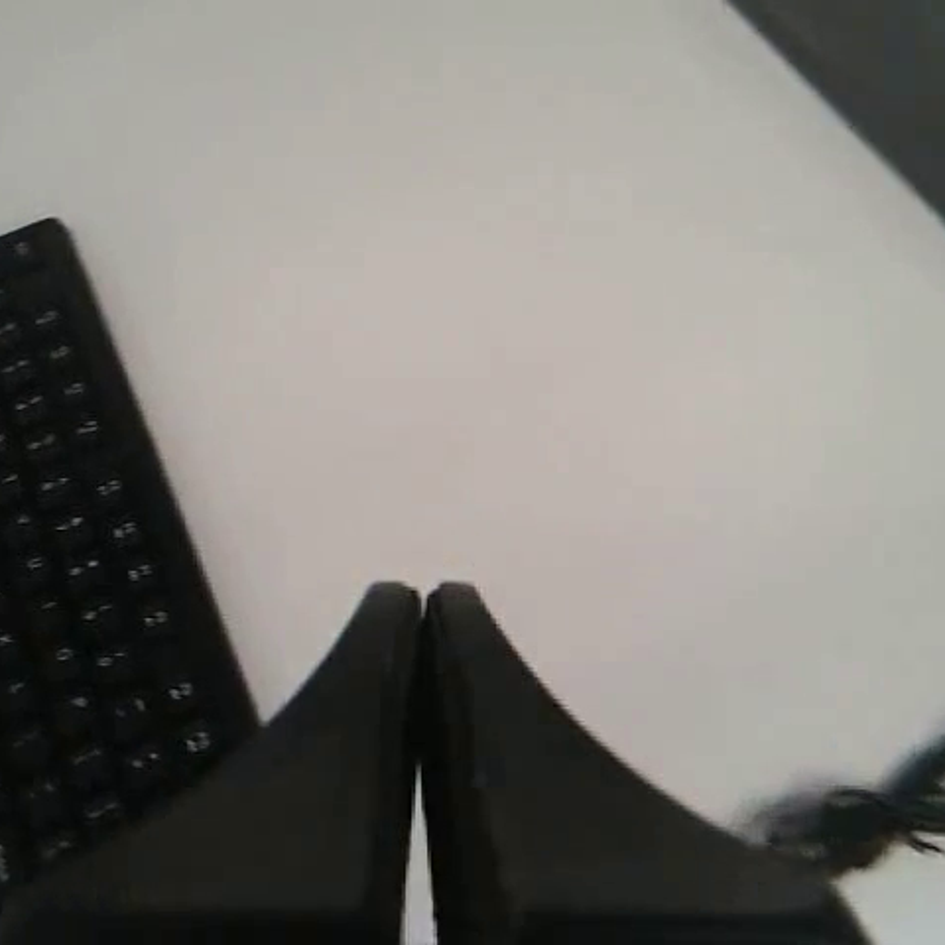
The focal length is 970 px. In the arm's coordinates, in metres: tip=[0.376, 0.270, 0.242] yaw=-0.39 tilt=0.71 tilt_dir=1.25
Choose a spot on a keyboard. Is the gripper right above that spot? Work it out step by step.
Keyboard: at (32, 674)
Going straight down, the gripper lands at: (433, 761)
Offset right in the picture ≈ -0.147 m
Offset up in the picture ≈ 0.028 m
Picture right, in the arm's axes = (cos(yaw), sin(yaw)) = (cos(-0.39), sin(-0.39)) = (0.925, -0.380)
Picture up, in the arm's axes = (-sin(yaw), cos(yaw)) = (0.380, 0.925)
Move = offset right * picture right + offset up * picture up = -0.147 * (0.925, -0.380) + 0.028 * (0.380, 0.925) = (-0.125, 0.082) m
Target = tip + move = (0.376, 0.270) + (-0.125, 0.082) = (0.251, 0.352) m
Length of the move = sqrt((-0.125)^2 + 0.082^2) = 0.149 m
Lined up (within 0.02 m)? 0.149 >= 0.02, so no
